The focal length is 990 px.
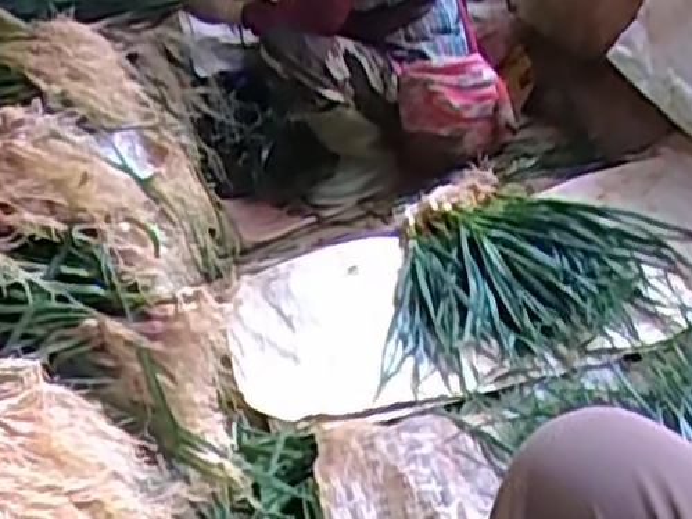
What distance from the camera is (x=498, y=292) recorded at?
146.0 cm

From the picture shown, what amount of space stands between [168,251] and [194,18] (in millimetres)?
1334

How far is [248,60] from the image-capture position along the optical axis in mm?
2337

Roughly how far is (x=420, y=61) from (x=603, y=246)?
1.890ft

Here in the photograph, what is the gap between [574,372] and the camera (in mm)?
1317

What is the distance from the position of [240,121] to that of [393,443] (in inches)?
53.92

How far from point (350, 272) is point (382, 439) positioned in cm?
65.5

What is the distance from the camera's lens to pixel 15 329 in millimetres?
882

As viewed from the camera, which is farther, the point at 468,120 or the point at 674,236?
the point at 468,120

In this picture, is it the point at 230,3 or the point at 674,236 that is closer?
the point at 674,236

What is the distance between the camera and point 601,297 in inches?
56.24

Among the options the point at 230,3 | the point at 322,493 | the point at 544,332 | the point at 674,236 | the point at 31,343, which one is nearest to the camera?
the point at 31,343

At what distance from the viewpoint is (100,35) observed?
5.570 ft

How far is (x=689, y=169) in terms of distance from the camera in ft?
5.469

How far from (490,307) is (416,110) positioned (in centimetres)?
65.9

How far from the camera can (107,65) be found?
5.350ft

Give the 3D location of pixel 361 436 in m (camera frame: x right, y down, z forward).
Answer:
(0.017, 0.195, 1.091)

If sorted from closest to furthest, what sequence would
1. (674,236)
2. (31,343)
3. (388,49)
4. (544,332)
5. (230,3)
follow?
(31,343) < (544,332) < (674,236) < (388,49) < (230,3)

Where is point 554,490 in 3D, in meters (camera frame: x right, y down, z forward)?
(0.110, 0.123, 0.521)

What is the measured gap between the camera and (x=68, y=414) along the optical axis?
2.638ft

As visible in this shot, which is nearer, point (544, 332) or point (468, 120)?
point (544, 332)

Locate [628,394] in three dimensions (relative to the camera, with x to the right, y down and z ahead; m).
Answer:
(0.337, 0.161, 1.165)

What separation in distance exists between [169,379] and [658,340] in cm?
72.7
